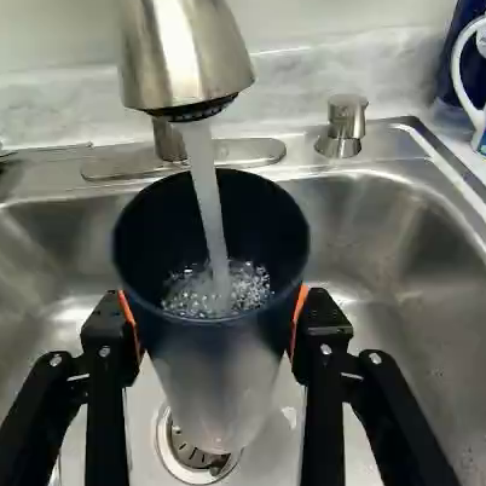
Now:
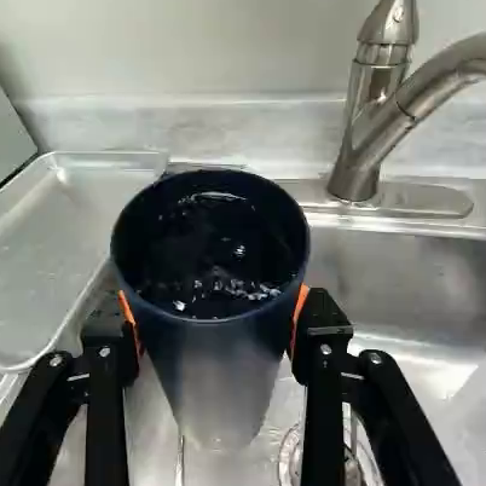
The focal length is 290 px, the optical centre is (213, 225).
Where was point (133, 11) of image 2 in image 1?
out of view
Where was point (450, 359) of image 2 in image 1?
hidden
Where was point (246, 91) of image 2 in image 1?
[70, 64]
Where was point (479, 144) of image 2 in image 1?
[293, 94]
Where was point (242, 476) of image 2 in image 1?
hidden
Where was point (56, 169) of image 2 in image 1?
out of view
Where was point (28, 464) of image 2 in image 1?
on the gripper
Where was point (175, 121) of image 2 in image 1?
[3, 104]
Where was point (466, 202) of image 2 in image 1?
[280, 148]
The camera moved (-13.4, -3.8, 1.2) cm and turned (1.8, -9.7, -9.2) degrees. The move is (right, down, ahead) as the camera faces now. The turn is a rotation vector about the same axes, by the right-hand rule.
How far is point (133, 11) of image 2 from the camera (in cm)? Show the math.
In image 1: out of view, so can't triangulate
Depth ≈ 36.7 cm
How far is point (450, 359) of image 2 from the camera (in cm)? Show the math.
In image 1: hidden, so can't triangulate
Depth ≈ 39.0 cm
